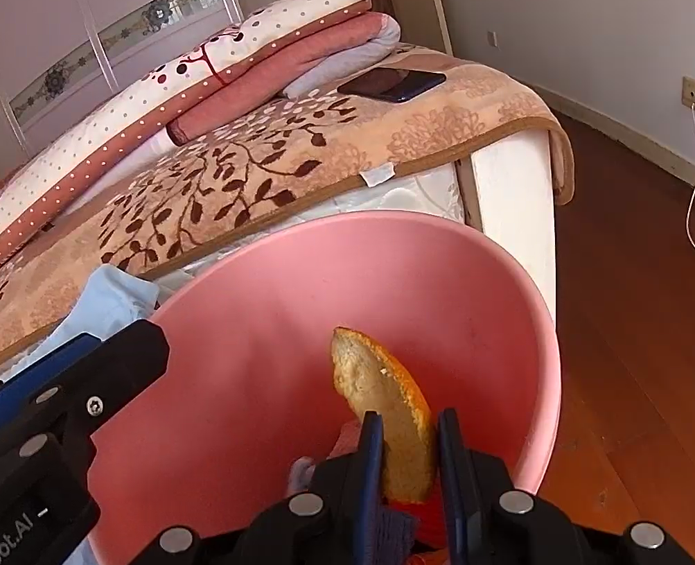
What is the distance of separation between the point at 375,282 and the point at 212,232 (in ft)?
0.792

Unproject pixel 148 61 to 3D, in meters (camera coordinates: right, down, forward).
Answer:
(-1.260, -1.355, 2.166)

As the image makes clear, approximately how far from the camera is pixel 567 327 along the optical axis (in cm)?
72.8

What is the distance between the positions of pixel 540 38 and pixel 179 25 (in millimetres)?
1980

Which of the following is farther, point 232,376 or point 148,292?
point 148,292

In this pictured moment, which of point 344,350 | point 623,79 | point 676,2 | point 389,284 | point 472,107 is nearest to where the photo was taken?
point 344,350

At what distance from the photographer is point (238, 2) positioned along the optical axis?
205.8 cm

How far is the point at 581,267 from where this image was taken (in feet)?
2.727

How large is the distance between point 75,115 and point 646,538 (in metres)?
3.110

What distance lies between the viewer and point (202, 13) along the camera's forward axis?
206.9 centimetres

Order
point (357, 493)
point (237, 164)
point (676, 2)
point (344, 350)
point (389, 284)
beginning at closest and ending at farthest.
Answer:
point (357, 493) → point (344, 350) → point (389, 284) → point (237, 164) → point (676, 2)

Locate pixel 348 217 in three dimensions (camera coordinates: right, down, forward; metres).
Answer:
(0.000, -0.037, 0.240)

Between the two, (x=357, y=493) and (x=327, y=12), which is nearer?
(x=357, y=493)

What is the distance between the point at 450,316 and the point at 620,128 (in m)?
1.383

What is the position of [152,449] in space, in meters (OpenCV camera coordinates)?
(-0.110, 0.088, 0.204)

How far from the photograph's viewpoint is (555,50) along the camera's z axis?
4.489ft

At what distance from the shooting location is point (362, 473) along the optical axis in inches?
3.43

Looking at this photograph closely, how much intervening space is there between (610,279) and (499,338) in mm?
764

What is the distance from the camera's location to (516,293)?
156mm

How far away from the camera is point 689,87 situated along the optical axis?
0.773m

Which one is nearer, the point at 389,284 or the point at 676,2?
the point at 389,284

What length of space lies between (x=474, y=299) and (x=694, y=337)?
69.9 cm

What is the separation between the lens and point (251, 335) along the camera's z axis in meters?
0.268
